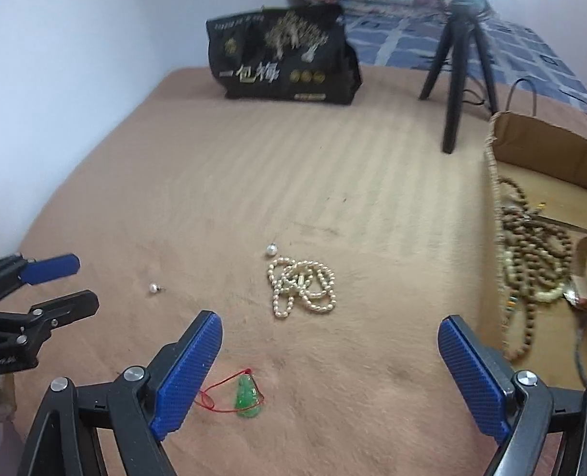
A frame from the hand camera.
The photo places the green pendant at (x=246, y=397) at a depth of 0.18 m.
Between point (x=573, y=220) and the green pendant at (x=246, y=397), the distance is 0.33 m.
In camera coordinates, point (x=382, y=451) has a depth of 0.14 m.
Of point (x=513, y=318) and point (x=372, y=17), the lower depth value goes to point (x=513, y=318).
